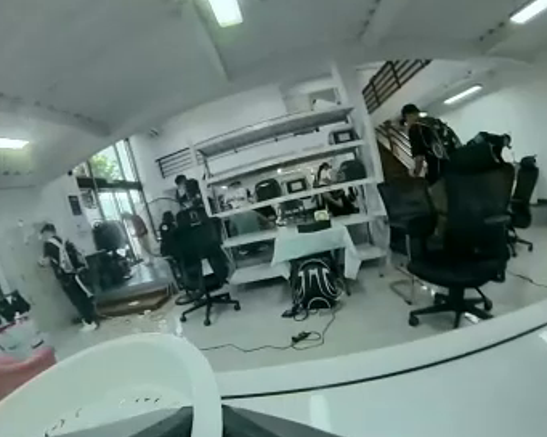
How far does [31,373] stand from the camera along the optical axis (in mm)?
658

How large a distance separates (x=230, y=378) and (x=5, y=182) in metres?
5.00

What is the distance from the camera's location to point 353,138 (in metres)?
2.97

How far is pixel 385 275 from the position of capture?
2623 millimetres

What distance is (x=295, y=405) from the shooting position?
0.21 meters

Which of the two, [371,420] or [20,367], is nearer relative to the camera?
[371,420]

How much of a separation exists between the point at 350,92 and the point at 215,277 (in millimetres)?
2964

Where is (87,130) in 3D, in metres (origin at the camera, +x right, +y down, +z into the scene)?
(-2.447, -1.391, 2.775)

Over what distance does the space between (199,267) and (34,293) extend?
2.86m

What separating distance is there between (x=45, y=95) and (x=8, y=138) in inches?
24.79

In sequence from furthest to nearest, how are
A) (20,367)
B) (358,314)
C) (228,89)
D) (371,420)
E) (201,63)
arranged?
(228,89) > (201,63) > (358,314) > (20,367) > (371,420)

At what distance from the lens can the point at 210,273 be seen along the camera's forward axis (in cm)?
225.5

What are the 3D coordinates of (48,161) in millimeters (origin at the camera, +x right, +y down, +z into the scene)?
(-3668, -1259, 3103)

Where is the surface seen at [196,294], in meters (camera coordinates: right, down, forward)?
(-1.048, 1.035, 3.089)

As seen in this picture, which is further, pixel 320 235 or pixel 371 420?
pixel 320 235

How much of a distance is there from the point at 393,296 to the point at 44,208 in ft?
18.22

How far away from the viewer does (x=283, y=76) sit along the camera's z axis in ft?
11.39

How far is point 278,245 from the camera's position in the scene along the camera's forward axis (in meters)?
2.29

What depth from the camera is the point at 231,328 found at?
79.72 inches

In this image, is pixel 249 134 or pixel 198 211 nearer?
pixel 198 211

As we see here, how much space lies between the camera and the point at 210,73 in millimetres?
3104

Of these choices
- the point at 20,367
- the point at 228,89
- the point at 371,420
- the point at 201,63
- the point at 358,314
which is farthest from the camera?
the point at 228,89

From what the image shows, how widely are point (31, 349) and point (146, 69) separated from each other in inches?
143.86
